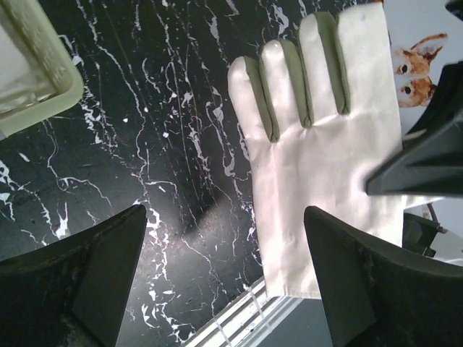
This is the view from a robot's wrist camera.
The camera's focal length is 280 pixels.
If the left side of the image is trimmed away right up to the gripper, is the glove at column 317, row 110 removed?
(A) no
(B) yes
A
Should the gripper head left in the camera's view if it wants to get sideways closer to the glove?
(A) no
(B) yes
A
